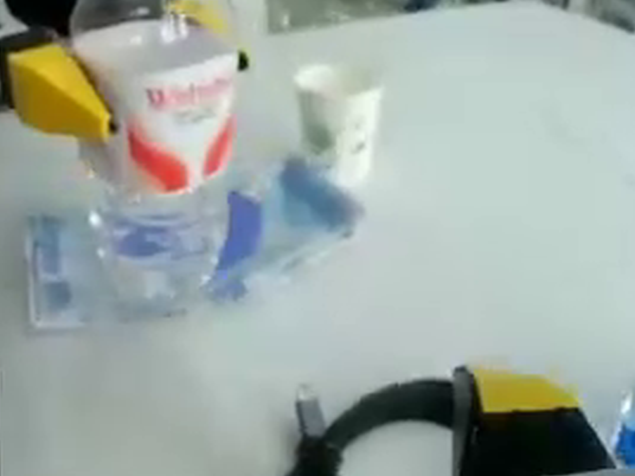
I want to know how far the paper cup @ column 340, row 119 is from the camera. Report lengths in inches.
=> 14.1 in
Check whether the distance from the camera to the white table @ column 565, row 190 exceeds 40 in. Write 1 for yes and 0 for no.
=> 0
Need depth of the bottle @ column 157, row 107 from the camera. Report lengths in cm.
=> 15.3 cm
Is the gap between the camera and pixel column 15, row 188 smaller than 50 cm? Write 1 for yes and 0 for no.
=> 1
